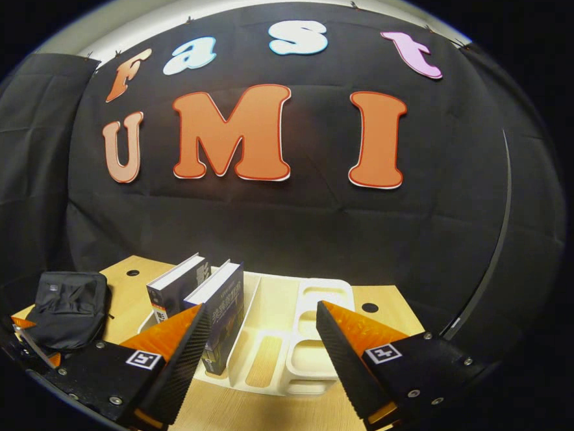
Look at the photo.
Pixel (306, 217) and pixel (386, 236): distance (mm)? A rough figure will do. Don't use digits.
Two hundred forty-seven millimetres
So how far away from us is pixel (306, 217) in this picture (mm)? A rough figure will do. Don't use digits.
Five hundred fifty-nine millimetres
please estimate depth for pixel (138, 281)
[mm] A rough figure will do. Don't use digits.
Five hundred fifty-six millimetres
Calculate the distance from pixel (355, 268) to pixel (339, 229). [mm] A rough figure will do. Don't use digits.
One hundred sixty-one millimetres
Next: pixel (386, 236) or pixel (308, 71), which is closer to the camera?
Pixel (308, 71)
Pixel (355, 268) nearer to the lens than pixel (221, 301)?
No
